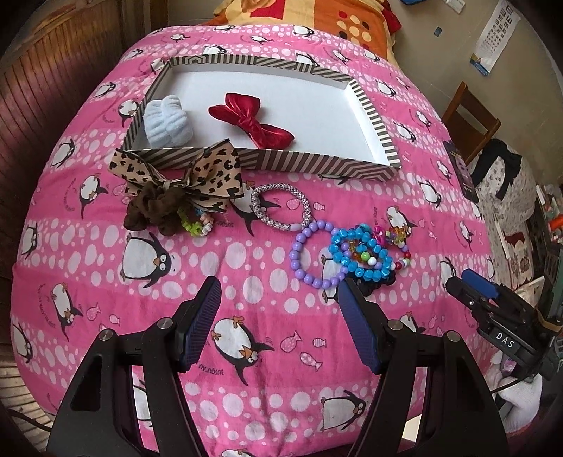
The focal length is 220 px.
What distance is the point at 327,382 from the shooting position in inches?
6.42

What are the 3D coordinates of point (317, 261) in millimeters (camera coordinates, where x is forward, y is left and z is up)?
(209, -38, -30)

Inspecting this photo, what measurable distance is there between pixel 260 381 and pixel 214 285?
0.368 ft

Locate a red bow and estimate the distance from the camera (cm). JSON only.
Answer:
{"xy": [252, 119], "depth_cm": 22.8}

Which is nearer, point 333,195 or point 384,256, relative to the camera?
point 384,256

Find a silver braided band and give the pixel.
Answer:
(281, 207)

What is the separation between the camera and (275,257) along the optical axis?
0.660 ft

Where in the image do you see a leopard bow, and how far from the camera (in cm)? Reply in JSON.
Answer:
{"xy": [197, 172], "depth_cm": 16.3}

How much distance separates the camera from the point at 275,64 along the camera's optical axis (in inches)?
11.53

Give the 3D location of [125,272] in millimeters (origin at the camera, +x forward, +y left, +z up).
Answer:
(162, 142, -39)

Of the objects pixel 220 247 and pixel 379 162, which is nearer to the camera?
pixel 220 247

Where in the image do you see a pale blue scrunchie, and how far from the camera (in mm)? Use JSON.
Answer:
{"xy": [167, 121], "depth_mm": 184}

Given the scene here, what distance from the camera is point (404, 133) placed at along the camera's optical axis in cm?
34.4

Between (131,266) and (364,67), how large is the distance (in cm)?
59.3

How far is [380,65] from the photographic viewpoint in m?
0.407

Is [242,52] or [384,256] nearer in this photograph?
[384,256]

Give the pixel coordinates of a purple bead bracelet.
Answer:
[310, 266]

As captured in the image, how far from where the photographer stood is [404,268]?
229mm

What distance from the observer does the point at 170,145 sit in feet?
0.652

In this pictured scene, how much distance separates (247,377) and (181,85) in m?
0.392

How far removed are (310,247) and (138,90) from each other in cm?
35.8

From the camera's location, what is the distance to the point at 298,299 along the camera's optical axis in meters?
0.191

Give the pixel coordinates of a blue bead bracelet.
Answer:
[366,256]
